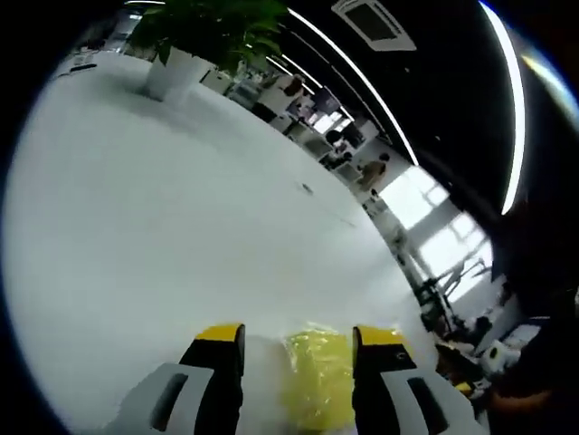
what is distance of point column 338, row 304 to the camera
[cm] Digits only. 26.6
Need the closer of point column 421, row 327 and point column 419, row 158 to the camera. point column 421, row 327
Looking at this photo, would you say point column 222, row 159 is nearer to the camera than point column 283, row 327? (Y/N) N
